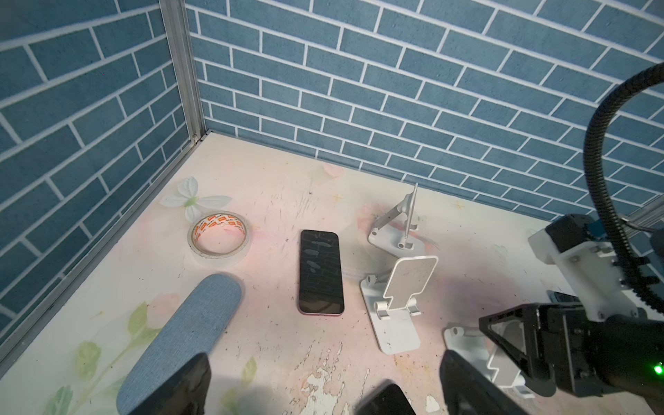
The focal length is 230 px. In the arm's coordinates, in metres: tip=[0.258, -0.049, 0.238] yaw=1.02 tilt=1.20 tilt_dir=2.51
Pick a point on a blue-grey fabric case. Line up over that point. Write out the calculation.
Blue-grey fabric case: at (180, 342)
Going straight down, the gripper lands: below the picture
Error right in the picture ≈ -0.117 m
Error up in the picture ≈ 0.062 m
Picture right, in the arm's axes = (cos(yaw), sin(yaw)) = (cos(1.02), sin(1.02)) = (0.523, 0.852)
Picture up, in the arm's axes = (-sin(yaw), cos(yaw)) = (-0.852, 0.523)
Move = error right * picture right + error up * picture up = -0.117 * (0.523, 0.852) + 0.062 * (-0.852, 0.523) = (-0.114, -0.067) m
Goal = tip + move = (0.258, -0.049) + (-0.114, -0.067) = (0.144, -0.116) m
Distance to move = sqrt((-0.114)^2 + (-0.067)^2) = 0.132 m
Already lined up (within 0.02 m)? 0.132 >= 0.02, so no
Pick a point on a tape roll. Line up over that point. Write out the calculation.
Tape roll: at (219, 233)
Going straight down, the gripper lands: below the picture
Error right in the picture ≈ -0.124 m
Error up in the picture ≈ 0.237 m
Picture right, in the arm's axes = (cos(yaw), sin(yaw)) = (cos(1.02), sin(1.02)) = (0.523, 0.852)
Picture up, in the arm's axes = (-sin(yaw), cos(yaw)) = (-0.852, 0.523)
Move = error right * picture right + error up * picture up = -0.124 * (0.523, 0.852) + 0.237 * (-0.852, 0.523) = (-0.267, 0.018) m
Goal = tip + move = (0.258, -0.049) + (-0.267, 0.018) = (-0.009, -0.031) m
Distance to move = sqrt((-0.267)^2 + 0.018^2) = 0.268 m
Already lined up (within 0.02 m)? 0.268 >= 0.02, so no
